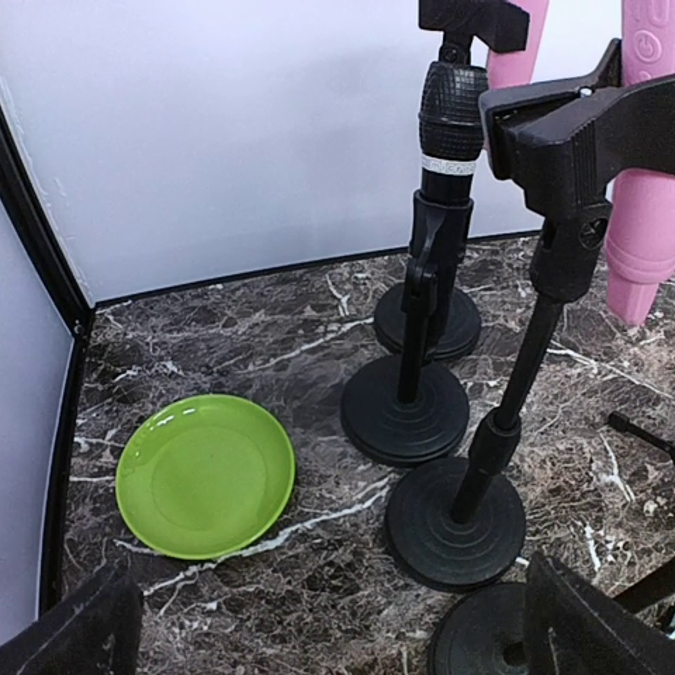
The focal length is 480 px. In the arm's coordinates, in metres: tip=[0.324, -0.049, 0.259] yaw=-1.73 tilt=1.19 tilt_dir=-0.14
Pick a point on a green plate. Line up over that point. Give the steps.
Green plate: pixel (206, 471)
Where the gripper would land: below the image
Gap right in the image: about -0.112 m
Gap up in the image: about 0.163 m
Image right, in the arm's axes = (cos(yaw), sin(yaw)) = (cos(-1.73), sin(-1.73)) = (-0.159, -0.987)
Image up, in the arm's axes = (-sin(yaw), cos(yaw)) = (0.987, -0.159)
Move = gap right * image right + gap up * image up = -0.112 * (-0.159, -0.987) + 0.163 * (0.987, -0.159) = (0.179, 0.085) m
Target = tip + move = (0.324, -0.049) + (0.179, 0.085) = (0.503, 0.036) m
Length of the move = sqrt(0.179^2 + 0.085^2) = 0.198 m
Already lined up (within 0.02 m)? 0.198 >= 0.02, so no
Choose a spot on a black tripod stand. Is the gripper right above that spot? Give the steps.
Black tripod stand: pixel (561, 137)
Where the gripper would land: below the image
Gap right in the image: about 0.062 m
Gap up in the image: about 0.082 m
Image right, in the arm's axes = (cos(yaw), sin(yaw)) = (cos(-1.73), sin(-1.73)) = (-0.159, -0.987)
Image up, in the arm's axes = (-sin(yaw), cos(yaw)) = (0.987, -0.159)
Move = gap right * image right + gap up * image up = 0.062 * (-0.159, -0.987) + 0.082 * (0.987, -0.159) = (0.071, -0.074) m
Target = tip + move = (0.324, -0.049) + (0.071, -0.074) = (0.395, -0.123) m
Length of the move = sqrt(0.071^2 + (-0.074)^2) = 0.103 m
Lined up (within 0.02 m)? 0.103 >= 0.02, so no
